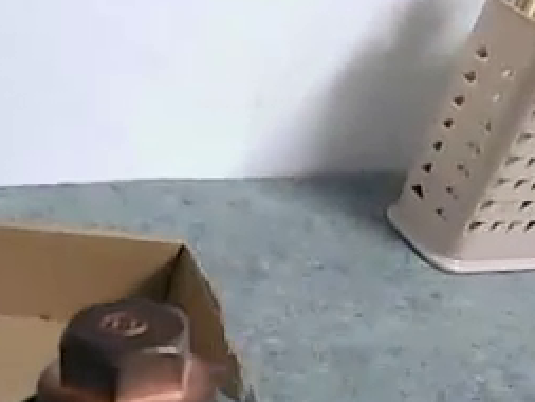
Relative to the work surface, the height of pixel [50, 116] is 1.7 inches.
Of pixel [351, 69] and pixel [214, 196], pixel [214, 196] is lower.
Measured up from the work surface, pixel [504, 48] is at 5.3 inches.
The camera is 11.0 inches above the work surface.
